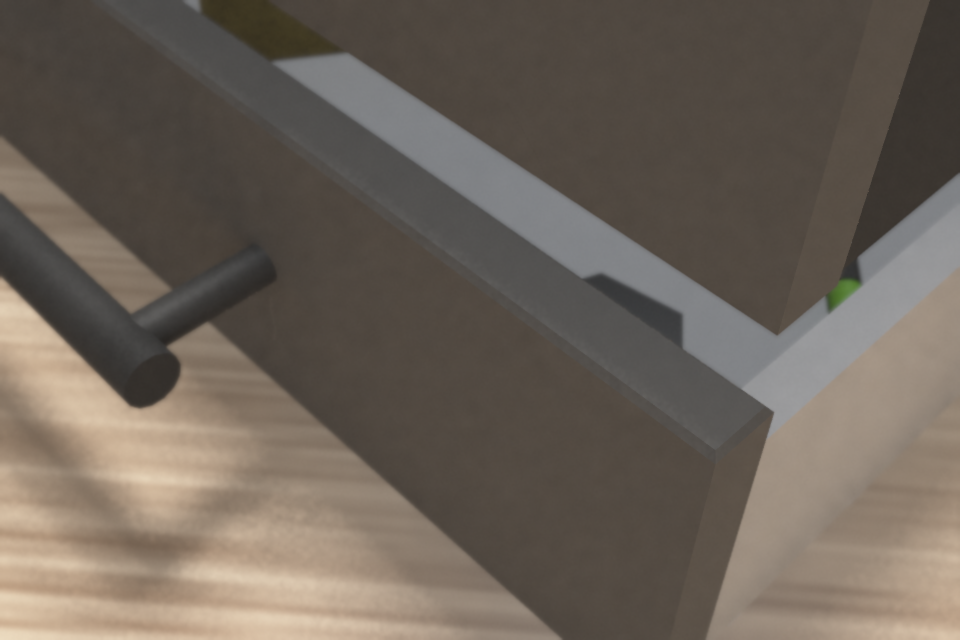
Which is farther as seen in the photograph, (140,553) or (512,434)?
(140,553)

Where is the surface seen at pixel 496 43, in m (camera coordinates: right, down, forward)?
(0.002, -0.034, 0.153)

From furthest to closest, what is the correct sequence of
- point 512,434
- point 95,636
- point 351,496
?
point 351,496 → point 95,636 → point 512,434

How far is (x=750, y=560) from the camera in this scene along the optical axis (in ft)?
0.658

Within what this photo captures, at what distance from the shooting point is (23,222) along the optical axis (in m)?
0.222

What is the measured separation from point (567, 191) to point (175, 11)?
94 mm

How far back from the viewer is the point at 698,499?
0.158m

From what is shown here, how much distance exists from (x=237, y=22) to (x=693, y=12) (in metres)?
0.205

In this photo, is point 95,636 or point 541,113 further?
point 95,636

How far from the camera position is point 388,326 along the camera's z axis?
19.8 centimetres

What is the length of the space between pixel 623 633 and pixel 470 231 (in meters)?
0.067

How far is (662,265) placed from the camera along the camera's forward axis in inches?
10.72

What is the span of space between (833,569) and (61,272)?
0.152 metres

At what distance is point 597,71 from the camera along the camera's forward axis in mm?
142

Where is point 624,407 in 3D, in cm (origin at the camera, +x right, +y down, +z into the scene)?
(1.9, 1.1, 16.0)

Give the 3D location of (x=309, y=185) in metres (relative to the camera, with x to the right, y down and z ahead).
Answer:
(-0.027, -0.021, 0.194)

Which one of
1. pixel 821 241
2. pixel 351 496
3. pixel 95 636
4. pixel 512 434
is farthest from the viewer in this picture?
pixel 351 496

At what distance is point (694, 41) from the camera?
128 millimetres

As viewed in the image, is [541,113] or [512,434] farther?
[512,434]

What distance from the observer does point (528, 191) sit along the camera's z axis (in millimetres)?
289

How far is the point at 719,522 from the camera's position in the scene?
16.7cm

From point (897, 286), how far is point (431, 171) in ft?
0.428

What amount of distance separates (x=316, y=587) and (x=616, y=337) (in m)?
0.097
